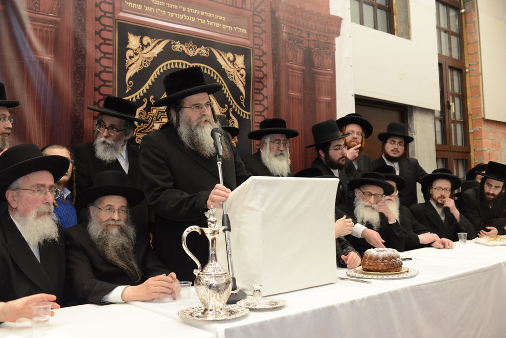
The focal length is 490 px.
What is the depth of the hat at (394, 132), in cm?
432.0
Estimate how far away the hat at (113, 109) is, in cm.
267.0
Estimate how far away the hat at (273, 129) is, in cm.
355.0
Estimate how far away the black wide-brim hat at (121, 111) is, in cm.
267.0
